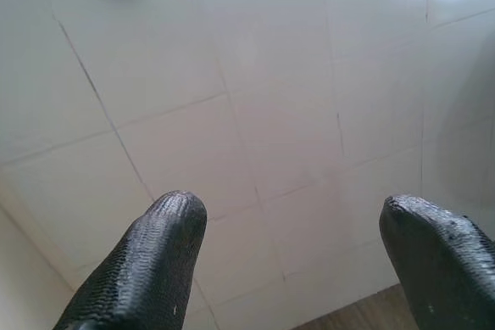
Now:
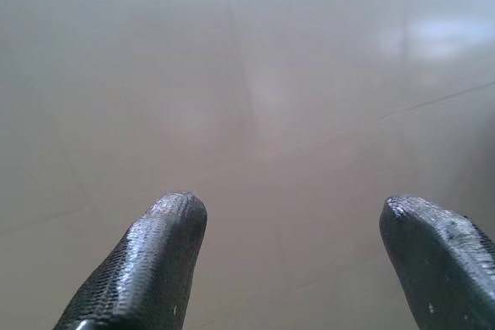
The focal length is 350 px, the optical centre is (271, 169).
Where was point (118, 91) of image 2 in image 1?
[256, 9]
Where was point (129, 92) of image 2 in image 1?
[263, 11]
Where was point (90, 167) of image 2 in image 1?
[233, 64]
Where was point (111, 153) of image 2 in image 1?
[247, 55]
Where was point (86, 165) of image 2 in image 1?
[230, 63]
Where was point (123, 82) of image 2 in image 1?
[260, 4]
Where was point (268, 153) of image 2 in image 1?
[344, 61]
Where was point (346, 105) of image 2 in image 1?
[400, 25]
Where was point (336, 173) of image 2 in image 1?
[390, 80]
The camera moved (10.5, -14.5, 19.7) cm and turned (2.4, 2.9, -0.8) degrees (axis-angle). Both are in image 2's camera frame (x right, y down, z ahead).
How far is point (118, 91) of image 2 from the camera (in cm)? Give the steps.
Same point in image 1: (256, 9)
Lens distortion: small
Corrected for the turn = (256, 9) rotated by (-2.4, -2.9, 0.8) degrees = (241, 26)
Disparity in x = 241 − 118 = 123 px
Pixels from centre = 241 − 271 = -30 px
Depth = (focal length × move right − pixels from centre × move ahead) / disparity = (350 × 10.5 − (-30) × 19.7) / 123 = (3675 − (-591)) / 123 = 4266 / 123 = 34.7 cm
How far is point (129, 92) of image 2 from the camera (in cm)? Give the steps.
Same point in image 1: (263, 11)
Lens distortion: small
Corrected for the turn = (263, 11) rotated by (-2.4, -2.9, 0.8) degrees = (248, 28)
Disparity in x = 248 − 129 = 119 px
Pixels from centre = 248 − 271 = -23 px
Depth = (focal length × move right − pixels from centre × move ahead) / disparity = (350 × 10.5 − (-23) × 19.7) / 119 = (3675 − (-453.1)) / 119 = 4128.1 / 119 = 34.7 cm
